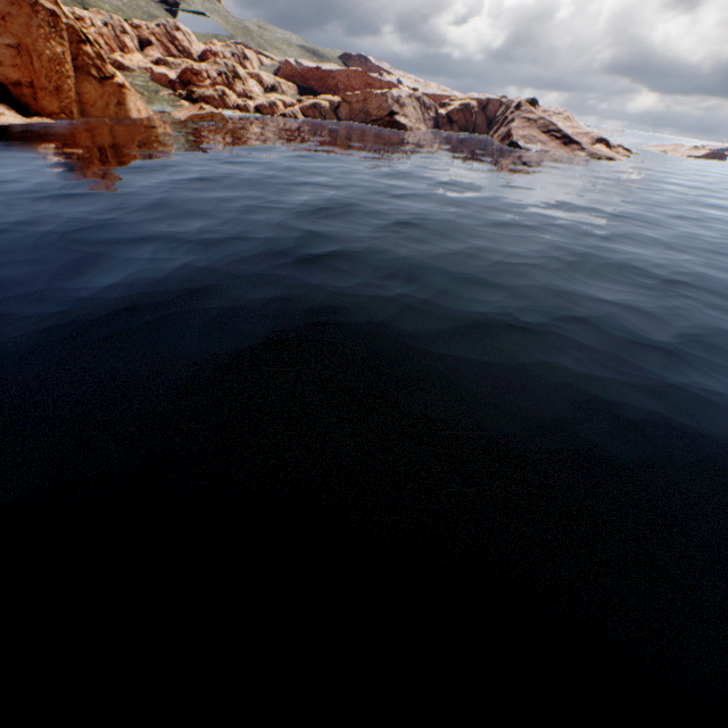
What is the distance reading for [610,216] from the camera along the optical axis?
40.6 m

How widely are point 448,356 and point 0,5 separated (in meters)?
73.8

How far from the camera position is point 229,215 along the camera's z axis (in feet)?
88.6

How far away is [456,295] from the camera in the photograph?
2045cm

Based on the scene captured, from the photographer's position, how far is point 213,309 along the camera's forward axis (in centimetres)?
1647

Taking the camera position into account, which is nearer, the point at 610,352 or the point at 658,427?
the point at 658,427

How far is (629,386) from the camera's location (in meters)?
15.2

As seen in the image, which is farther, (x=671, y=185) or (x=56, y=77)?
(x=671, y=185)

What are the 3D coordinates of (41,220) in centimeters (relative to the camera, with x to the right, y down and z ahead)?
(-1991, -888, 2247)

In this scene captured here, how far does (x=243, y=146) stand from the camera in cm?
5112

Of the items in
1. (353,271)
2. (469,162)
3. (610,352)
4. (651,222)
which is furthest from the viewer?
(469,162)

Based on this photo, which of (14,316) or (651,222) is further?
(651,222)

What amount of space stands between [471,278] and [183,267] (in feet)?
54.5

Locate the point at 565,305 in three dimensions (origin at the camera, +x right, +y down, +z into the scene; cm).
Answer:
(1156, -335, 2084)

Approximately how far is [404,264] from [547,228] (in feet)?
62.8

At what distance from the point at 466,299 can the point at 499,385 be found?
7.22 meters

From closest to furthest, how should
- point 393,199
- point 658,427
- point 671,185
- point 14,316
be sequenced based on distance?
point 658,427 → point 14,316 → point 393,199 → point 671,185

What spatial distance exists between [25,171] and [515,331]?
133 ft

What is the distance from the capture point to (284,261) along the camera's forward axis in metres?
21.6

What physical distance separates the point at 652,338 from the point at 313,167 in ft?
132

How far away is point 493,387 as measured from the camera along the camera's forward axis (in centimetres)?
1425

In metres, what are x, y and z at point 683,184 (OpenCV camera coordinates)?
(60.59, -34.02, 69.12)

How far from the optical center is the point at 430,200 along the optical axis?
3750 centimetres
